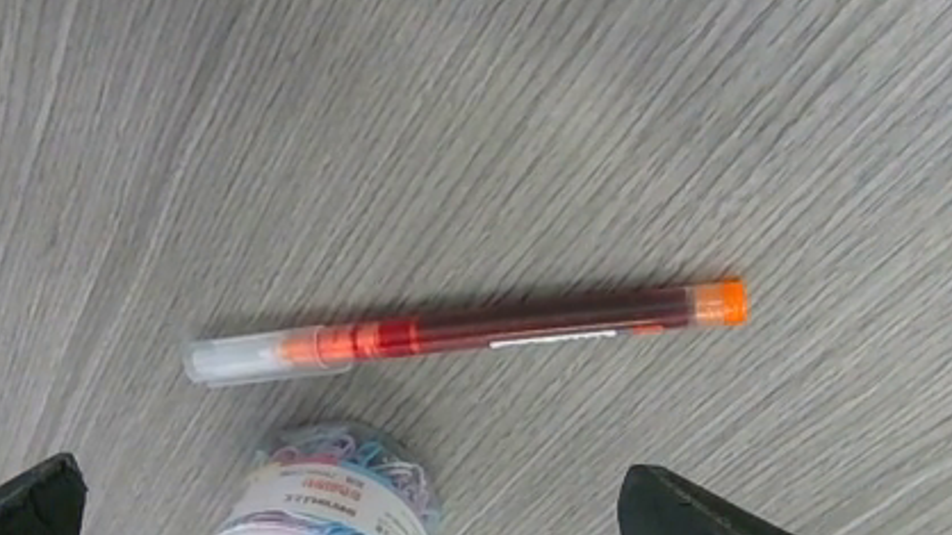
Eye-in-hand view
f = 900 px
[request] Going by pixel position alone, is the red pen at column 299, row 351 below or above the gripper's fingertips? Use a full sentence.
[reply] The red pen at column 299, row 351 appears above the gripper's fingertips in the image.
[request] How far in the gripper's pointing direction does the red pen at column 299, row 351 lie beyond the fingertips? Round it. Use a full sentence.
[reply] The fingertips would draw level with the red pen at column 299, row 351 after a forward move of 0.07 m.
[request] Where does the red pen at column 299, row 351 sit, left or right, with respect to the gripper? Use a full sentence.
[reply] In the photo, the red pen at column 299, row 351 is found to the left of the gripper.
